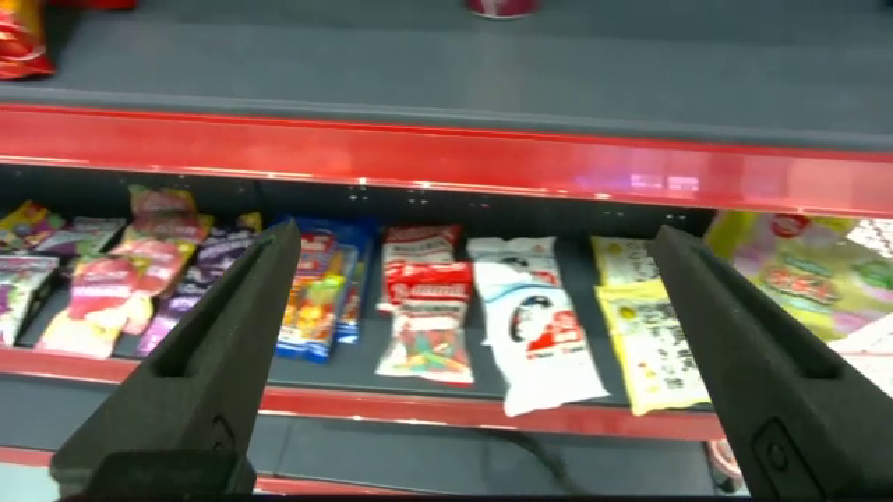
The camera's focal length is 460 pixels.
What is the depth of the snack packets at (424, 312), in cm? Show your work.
Real span ≈ 16.6 cm
Endpoints: (424, 264), (424, 377)
Apparent span = 377 - 264 = 113 px
Depth = focal length · real span / apparent span = 460 · 16.6 / 113 = 67.6 cm
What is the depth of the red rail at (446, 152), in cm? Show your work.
Real span ≈ 3.8 cm
Endpoints: (444, 190), (448, 129)
Apparent span = √((448 - 444)² + (190 - 129)²) = 61 px
Depth = focal length · real span / apparent span = 460 · 3.8 / 61 = 28.7 cm
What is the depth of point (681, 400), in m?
0.579
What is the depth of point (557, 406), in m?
0.576
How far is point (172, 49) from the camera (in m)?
0.356
